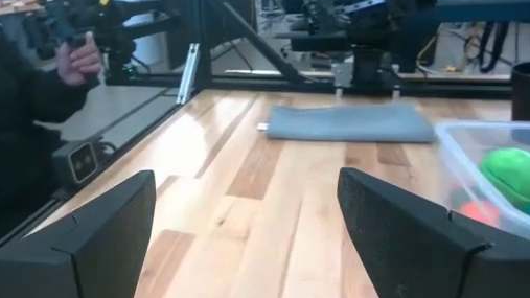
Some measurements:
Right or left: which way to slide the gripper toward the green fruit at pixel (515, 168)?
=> right
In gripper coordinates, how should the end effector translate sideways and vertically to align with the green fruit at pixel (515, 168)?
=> right by 9.7 in / down by 3.2 in
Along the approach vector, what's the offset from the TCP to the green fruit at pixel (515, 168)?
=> 6.3 in
